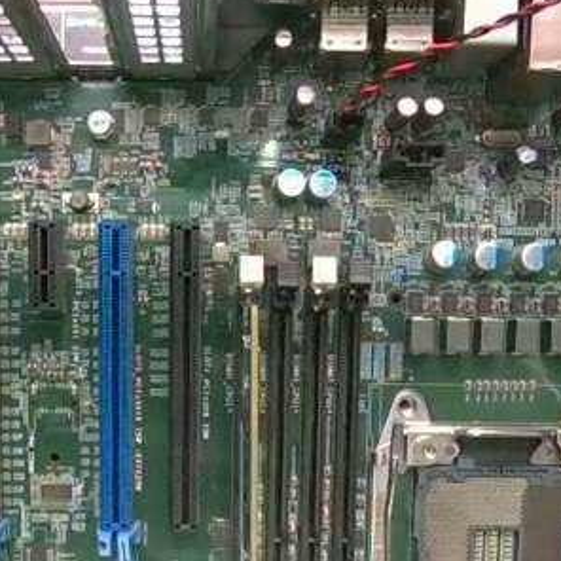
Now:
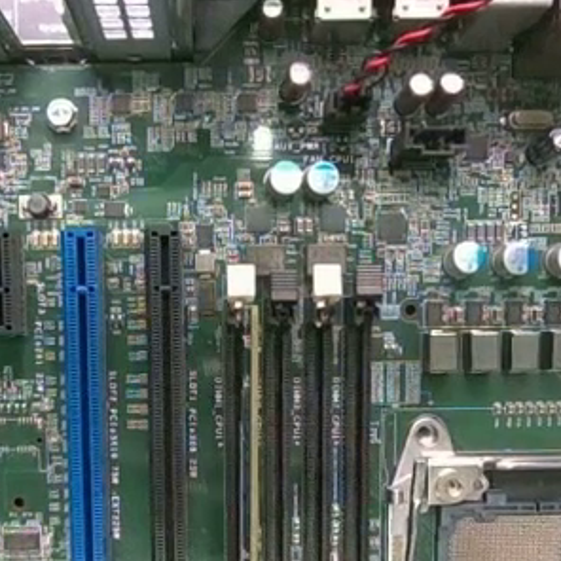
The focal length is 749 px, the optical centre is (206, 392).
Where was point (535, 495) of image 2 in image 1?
[499, 460]
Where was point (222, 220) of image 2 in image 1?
[236, 218]
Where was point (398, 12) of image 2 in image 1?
[389, 45]
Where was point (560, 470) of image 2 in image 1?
[521, 439]
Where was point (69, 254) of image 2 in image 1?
[105, 244]
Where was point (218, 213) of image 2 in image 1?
[233, 211]
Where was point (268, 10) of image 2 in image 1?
[279, 41]
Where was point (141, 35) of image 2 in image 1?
[171, 58]
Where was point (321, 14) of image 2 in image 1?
[324, 46]
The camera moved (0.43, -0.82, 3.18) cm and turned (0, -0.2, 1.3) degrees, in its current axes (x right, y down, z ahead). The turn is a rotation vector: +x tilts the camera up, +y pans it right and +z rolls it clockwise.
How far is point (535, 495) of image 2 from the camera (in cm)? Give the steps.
Match in image 1: (499, 460)
Lens distortion: small
Without the rotation = (499, 460) rotated by (0, 0.2, -1.3) degrees = (503, 453)
Disparity in y = 453 − 495 = -42 px
Pixels from centre = 453 − 392 = 61 px
Depth = (focal length × move down − pixels from centre × move ahead) ÷ disparity = (749 × (-0.82) − 61 × 3.18) ÷ (-42) = (-614.18 − 193.98) ÷ (-42) = -808.16 ÷ (-42) = 19.2 cm
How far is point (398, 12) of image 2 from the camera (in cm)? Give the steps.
Match in image 1: (389, 45)
Lens distortion: small
Without the rotation = (389, 45) rotated by (0, 0.2, -1.3) degrees = (384, 41)
Disparity in y = 41 − 12 = 29 px
Pixels from centre = 41 − 392 = -351 px
Depth = (focal length × move down − pixels from centre × move ahead) ÷ disparity = (749 × (-0.82) − (-351) × 3.18) ÷ 29 = (-614.18 − (-1116.18)) ÷ 29 = 502 ÷ 29 = 17.3 cm
